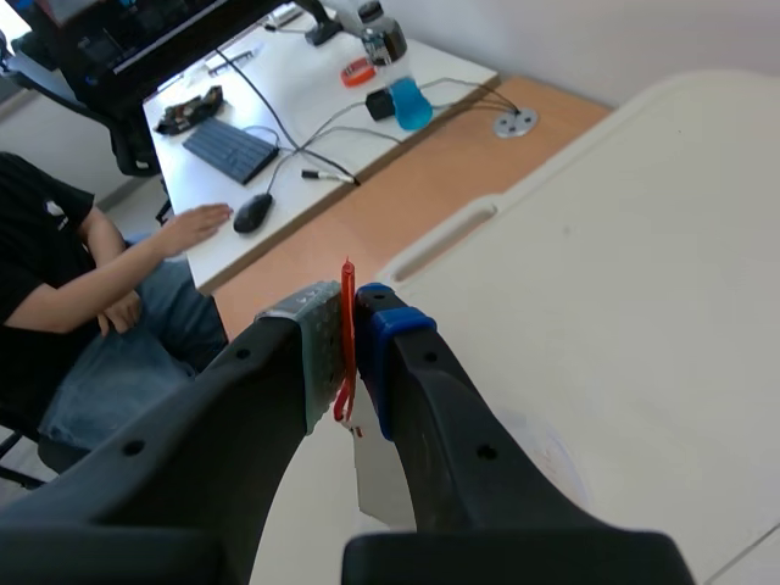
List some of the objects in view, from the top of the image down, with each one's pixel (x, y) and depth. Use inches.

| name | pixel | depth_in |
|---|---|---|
| plastic bottle | [385, 44] | 30.9 |
| black monitor | [113, 55] | 41.6 |
| red tape roll | [361, 71] | 44.1 |
| black power adapter | [379, 104] | 37.0 |
| black office chair | [132, 146] | 90.5 |
| black keyboard | [240, 155] | 43.2 |
| black computer mouse | [251, 215] | 35.8 |
| black office chair | [20, 419] | 39.3 |

